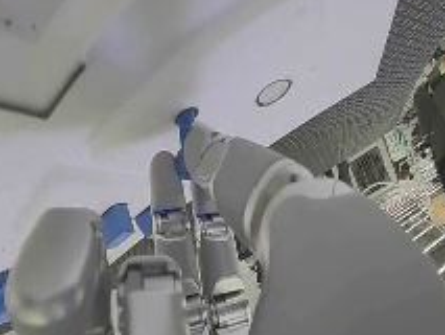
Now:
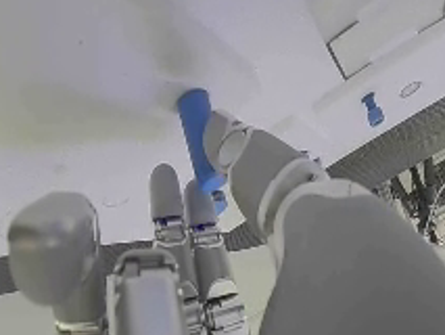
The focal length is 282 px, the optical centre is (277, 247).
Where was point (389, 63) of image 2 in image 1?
[239, 86]
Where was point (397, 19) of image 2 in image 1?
[225, 25]
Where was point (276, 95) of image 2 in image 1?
[69, 161]
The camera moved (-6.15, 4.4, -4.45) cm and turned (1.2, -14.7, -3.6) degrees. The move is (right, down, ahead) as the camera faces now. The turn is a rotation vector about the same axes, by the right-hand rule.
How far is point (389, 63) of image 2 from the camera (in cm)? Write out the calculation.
Same point in image 1: (239, 86)
Lens distortion: too large to triangulate
Depth by eye ≈ 17.8 cm
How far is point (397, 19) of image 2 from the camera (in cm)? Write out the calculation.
Same point in image 1: (225, 25)
Lens distortion: too large to triangulate
Depth by eye ≈ 13.4 cm
